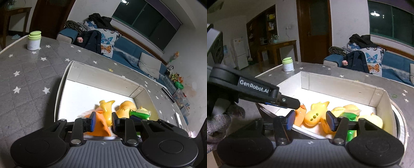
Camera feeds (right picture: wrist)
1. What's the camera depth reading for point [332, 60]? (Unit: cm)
Maybe 123.5 centimeters.
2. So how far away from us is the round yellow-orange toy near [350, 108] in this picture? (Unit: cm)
19.7 centimeters, roughly.
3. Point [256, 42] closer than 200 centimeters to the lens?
no
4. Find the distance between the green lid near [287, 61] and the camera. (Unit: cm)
I'd say 51.9 centimeters.
